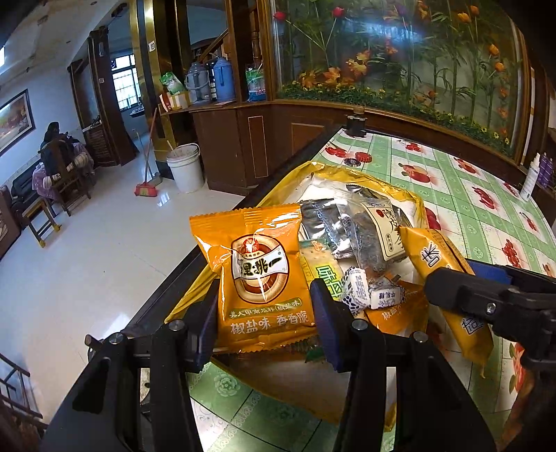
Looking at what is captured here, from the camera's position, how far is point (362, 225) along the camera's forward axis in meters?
0.177

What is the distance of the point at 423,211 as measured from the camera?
0.227m

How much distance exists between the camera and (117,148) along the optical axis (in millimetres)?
2656

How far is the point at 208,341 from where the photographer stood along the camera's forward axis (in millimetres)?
78

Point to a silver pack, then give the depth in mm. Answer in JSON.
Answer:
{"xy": [323, 223], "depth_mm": 222}

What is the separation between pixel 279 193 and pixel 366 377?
0.745 ft

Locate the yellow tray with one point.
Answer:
(393,184)

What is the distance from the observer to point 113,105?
7.581 ft

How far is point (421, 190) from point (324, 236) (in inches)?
10.68

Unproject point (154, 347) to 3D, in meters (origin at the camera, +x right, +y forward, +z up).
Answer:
(-0.041, 0.062, -0.043)

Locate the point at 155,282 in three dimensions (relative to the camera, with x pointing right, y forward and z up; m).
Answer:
(-0.681, 1.150, -0.328)

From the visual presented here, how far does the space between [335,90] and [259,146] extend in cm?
66.2

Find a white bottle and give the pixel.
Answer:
[530, 181]

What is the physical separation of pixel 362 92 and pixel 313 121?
379 mm

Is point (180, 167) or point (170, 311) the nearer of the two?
point (170, 311)

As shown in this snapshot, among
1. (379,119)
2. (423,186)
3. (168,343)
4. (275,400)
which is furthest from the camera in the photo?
(379,119)

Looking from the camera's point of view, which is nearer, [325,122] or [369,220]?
[369,220]

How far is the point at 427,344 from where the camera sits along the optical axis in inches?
2.21

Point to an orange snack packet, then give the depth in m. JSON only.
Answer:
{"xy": [261, 275], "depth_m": 0.109}

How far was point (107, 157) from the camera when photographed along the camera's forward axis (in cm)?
279.2

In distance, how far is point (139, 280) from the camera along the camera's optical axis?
1.159m
